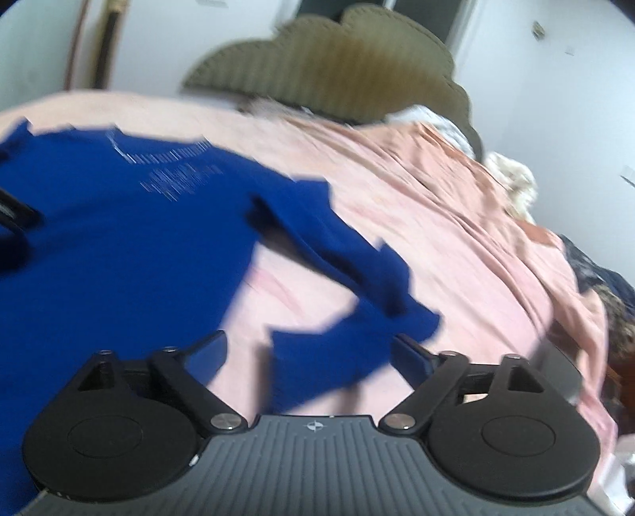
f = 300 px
camera distance difference the point at (277, 297) vs the point at (270, 383)	6.0 cm
the point at (396, 157) vs the point at (547, 191) nearer	the point at (396, 157)
distance between the point at (270, 383) and the point at (396, 157)	67.8 cm
the point at (411, 161) distance from viewpoint	69.8 cm
Euclidean the point at (402, 345)–the point at (277, 297)	11.3 cm
